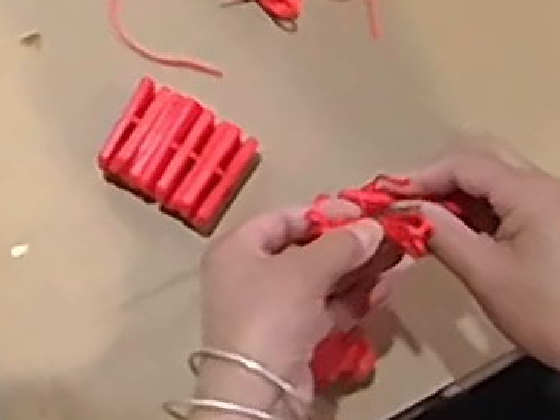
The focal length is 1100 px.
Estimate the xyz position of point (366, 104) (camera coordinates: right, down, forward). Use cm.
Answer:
(5.1, -6.2, 65.3)

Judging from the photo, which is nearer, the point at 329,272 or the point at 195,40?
the point at 329,272

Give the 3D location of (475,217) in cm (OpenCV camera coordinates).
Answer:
(9.2, 0.3, 53.6)

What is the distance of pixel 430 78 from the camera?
0.66 m

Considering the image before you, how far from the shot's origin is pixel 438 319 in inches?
24.06

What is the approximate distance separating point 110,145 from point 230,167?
6.9 cm

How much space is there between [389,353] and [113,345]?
15.2cm

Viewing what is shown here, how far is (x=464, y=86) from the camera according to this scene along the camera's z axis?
0.66m

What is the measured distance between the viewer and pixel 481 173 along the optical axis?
513 millimetres

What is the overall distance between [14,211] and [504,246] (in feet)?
0.92

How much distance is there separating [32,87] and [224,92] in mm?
116

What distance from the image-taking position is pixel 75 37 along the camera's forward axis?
662mm

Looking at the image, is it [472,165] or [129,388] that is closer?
[472,165]

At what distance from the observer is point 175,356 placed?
2.025ft

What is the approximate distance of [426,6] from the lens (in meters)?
0.68

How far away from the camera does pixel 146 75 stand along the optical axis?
654 mm

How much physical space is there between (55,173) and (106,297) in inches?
3.11

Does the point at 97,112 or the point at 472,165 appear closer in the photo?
the point at 472,165

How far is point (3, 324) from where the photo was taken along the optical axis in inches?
23.64

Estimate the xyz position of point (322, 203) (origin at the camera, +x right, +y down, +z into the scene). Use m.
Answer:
(0.020, -0.003, 0.535)

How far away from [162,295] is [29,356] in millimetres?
81
